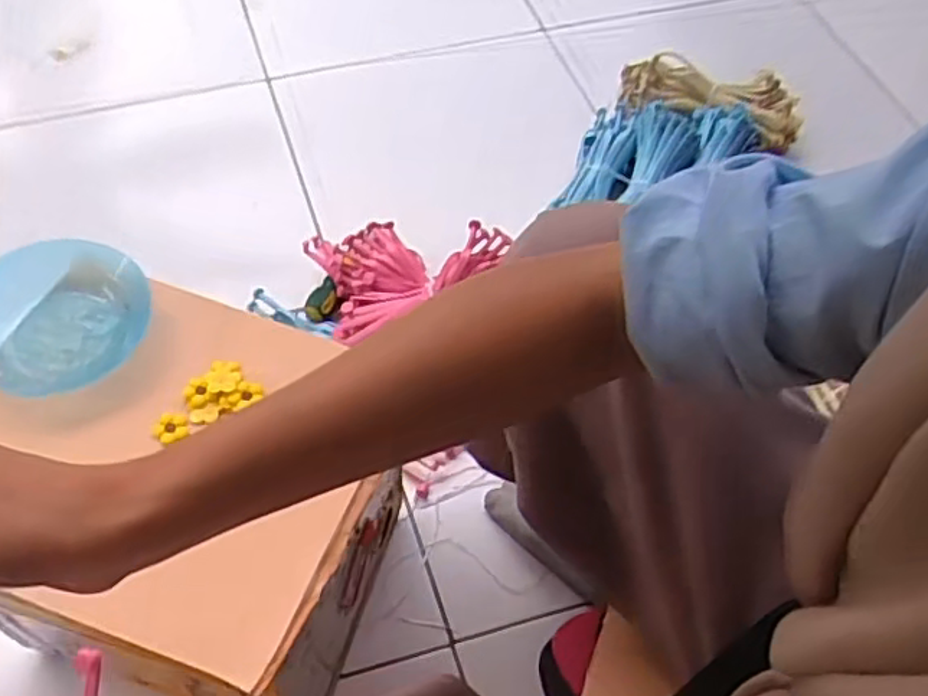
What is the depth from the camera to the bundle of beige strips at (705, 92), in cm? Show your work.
Opposite edges: (623, 66), (802, 121)
True size across the line of sight ≈ 23.1 cm
Apparent size = sqrt((802 - 623)^2 + (121 - 66)^2) = 187 px
Focal length ≈ 820 px
Distance from the camera = focal length * true size / apparent size = 820 * 23.1 / 187 = 101.3 cm
